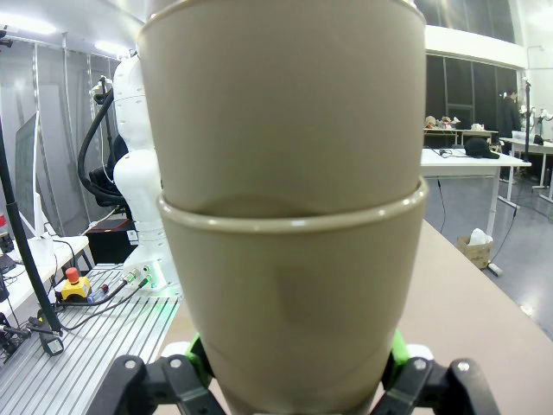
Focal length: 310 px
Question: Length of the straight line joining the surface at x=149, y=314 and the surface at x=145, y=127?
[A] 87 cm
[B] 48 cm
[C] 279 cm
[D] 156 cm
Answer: B

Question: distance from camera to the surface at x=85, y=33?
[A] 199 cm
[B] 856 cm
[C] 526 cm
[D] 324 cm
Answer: D

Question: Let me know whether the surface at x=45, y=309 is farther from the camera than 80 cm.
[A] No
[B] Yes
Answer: A

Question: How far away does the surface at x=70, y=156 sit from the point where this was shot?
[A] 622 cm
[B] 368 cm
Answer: B

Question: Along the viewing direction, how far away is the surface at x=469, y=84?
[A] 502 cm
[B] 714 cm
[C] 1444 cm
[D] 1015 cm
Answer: A

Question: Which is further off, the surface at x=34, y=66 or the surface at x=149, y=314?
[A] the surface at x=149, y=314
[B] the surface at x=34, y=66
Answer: B

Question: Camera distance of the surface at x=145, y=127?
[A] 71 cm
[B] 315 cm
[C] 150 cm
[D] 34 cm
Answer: A

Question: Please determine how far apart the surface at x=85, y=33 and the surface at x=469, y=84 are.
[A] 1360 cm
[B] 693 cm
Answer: B

